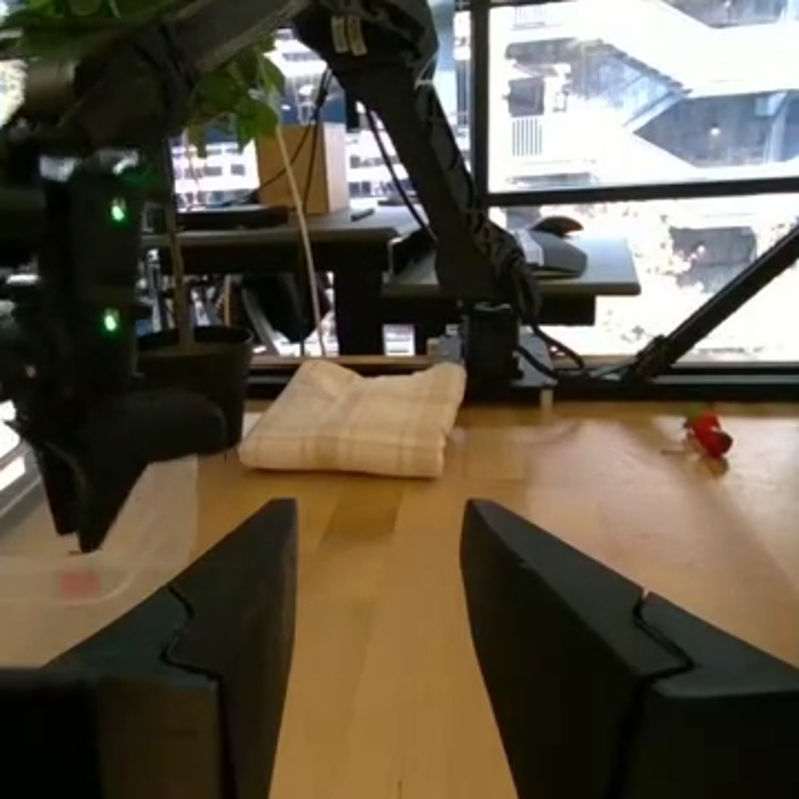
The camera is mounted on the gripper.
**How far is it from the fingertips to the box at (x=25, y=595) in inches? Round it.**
Measured at the fingertips, my distance to the box at (x=25, y=595) is 12 in.

